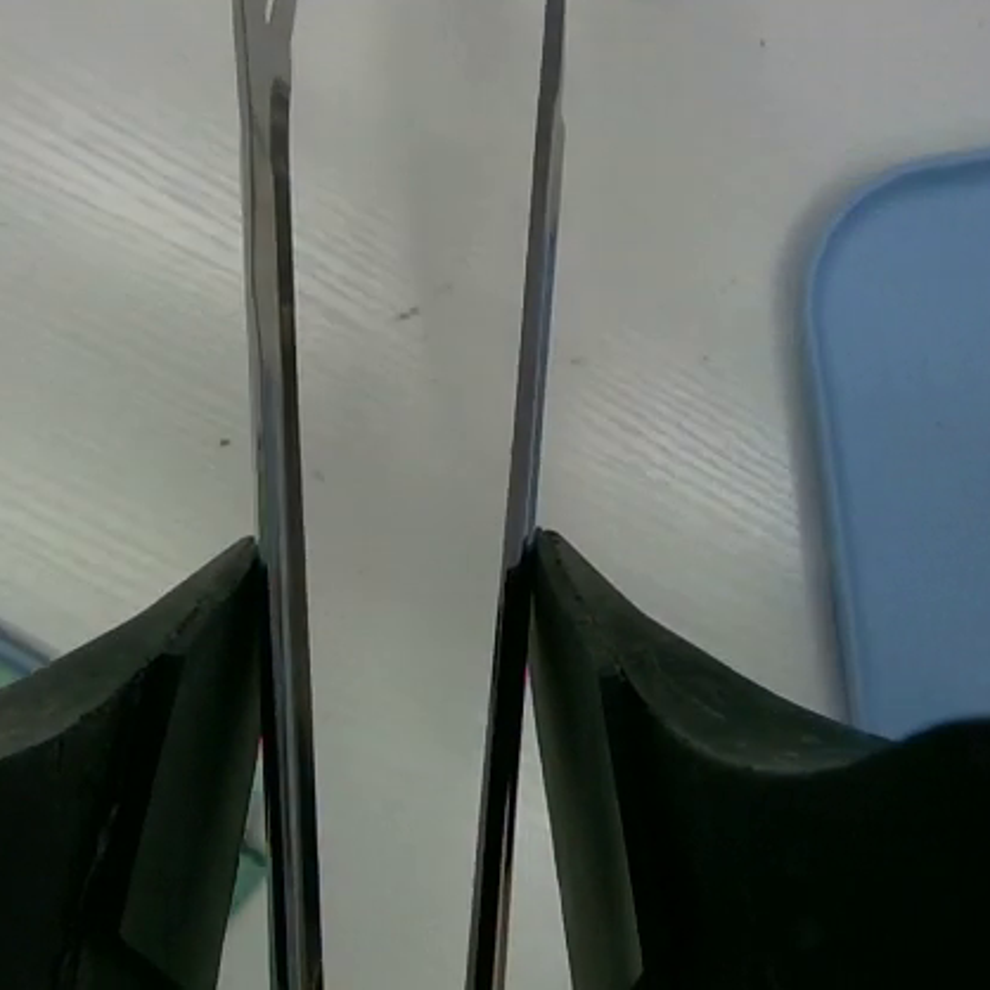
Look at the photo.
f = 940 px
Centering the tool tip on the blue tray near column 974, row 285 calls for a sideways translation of 15 centimetres to the right.
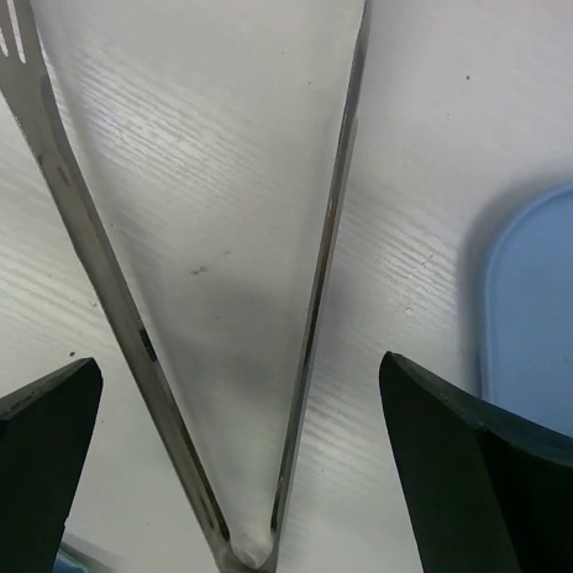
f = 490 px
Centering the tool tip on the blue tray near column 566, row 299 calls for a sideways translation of 12 centimetres to the right.
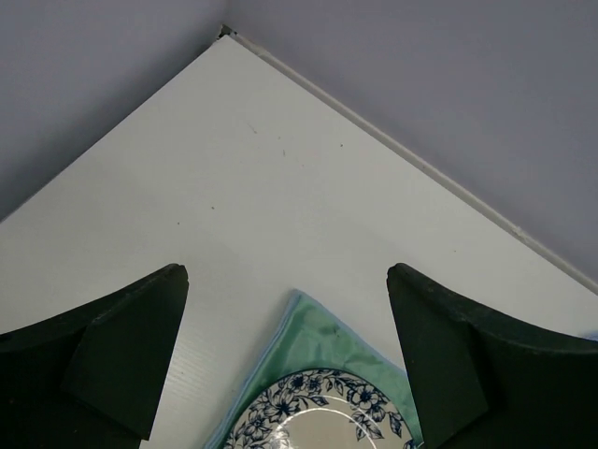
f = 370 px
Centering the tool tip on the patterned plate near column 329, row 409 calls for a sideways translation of 3 centimetres to the right.
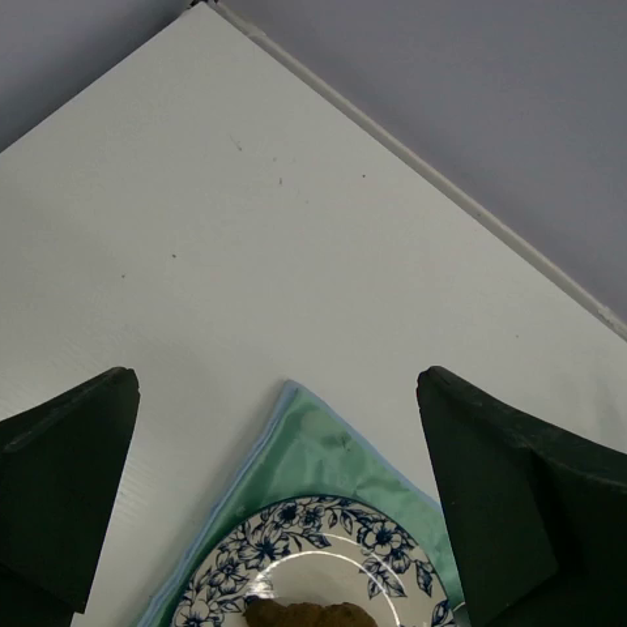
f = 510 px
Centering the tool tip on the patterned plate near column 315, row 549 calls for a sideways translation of 2 centimetres to the right.
